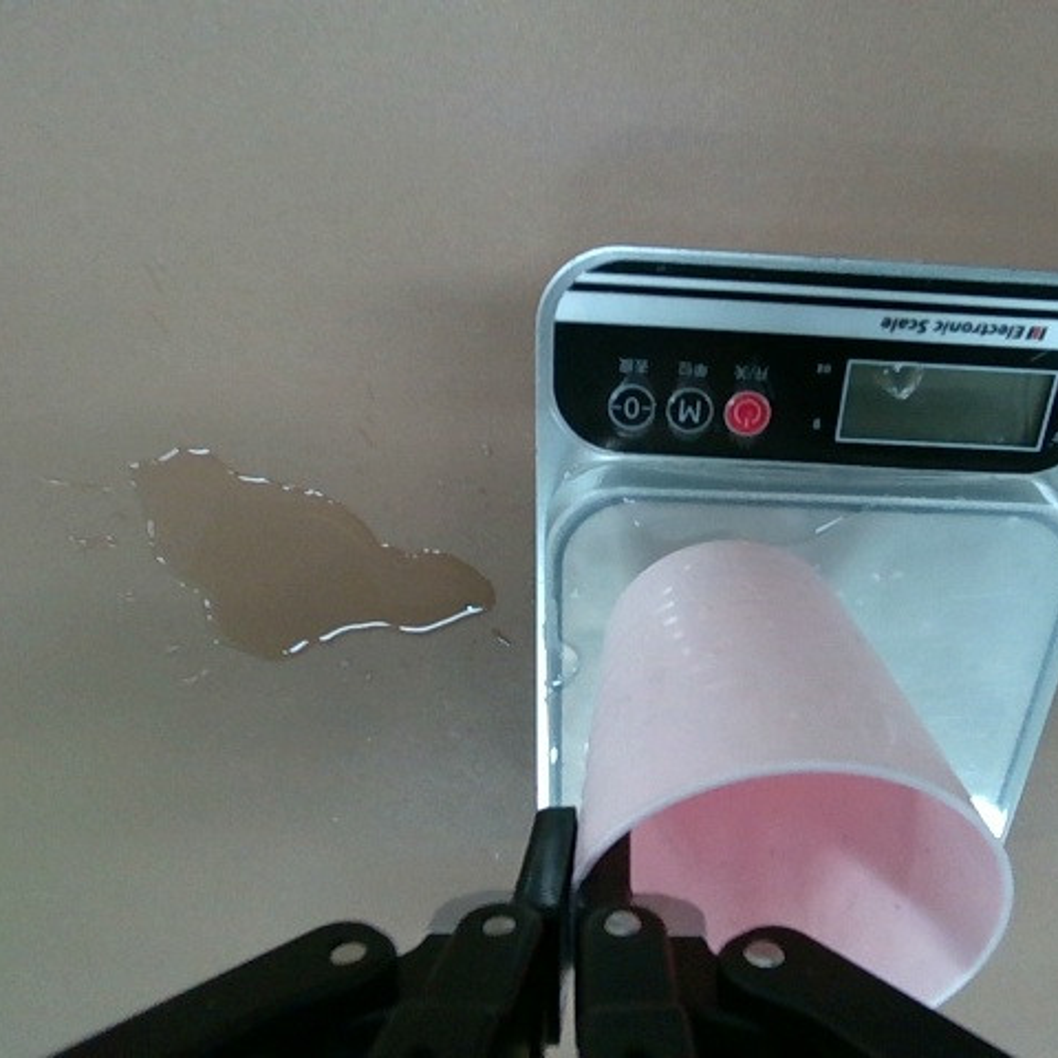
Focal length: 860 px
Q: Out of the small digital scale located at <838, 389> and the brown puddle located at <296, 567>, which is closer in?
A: The small digital scale
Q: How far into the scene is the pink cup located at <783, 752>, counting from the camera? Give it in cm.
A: 11.8 cm
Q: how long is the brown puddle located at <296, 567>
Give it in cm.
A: 8.9 cm
